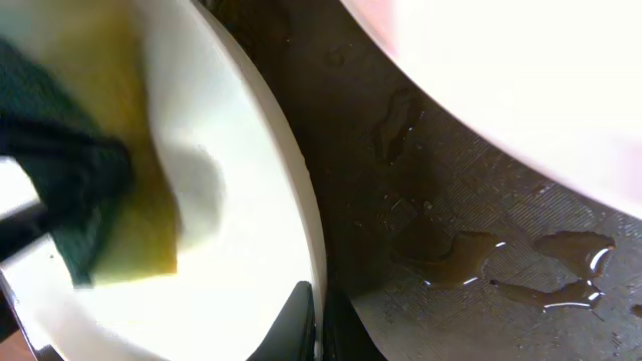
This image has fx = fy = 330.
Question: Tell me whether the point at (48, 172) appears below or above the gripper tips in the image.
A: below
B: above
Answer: B

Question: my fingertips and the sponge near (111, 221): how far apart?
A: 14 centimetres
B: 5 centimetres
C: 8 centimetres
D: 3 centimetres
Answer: C

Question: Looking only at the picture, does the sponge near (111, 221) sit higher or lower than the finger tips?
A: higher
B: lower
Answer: A

